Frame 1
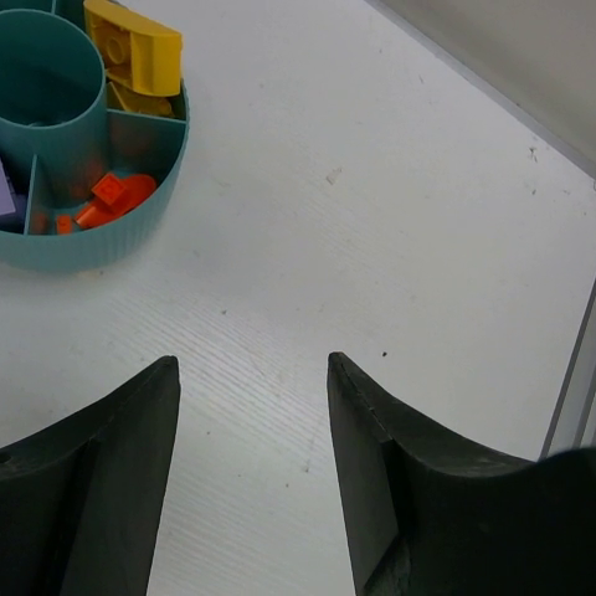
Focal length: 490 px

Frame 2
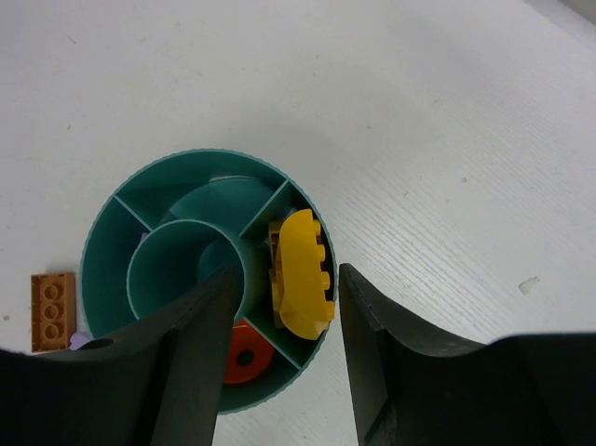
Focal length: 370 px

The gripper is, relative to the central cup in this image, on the right.
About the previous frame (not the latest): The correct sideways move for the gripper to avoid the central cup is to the right.
